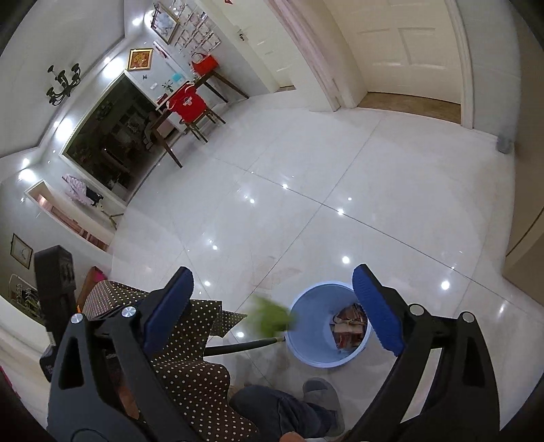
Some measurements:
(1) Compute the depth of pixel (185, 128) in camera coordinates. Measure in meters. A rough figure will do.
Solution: 3.81 meters.
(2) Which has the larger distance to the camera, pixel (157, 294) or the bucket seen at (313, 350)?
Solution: The bucket seen at (313, 350).
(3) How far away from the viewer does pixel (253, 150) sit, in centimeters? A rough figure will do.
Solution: 180 centimeters.
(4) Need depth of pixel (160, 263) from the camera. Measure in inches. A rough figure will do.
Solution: 66 inches.
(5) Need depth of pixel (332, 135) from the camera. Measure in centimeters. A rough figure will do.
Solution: 134 centimeters.
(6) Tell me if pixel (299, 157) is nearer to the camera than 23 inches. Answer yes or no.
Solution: No.
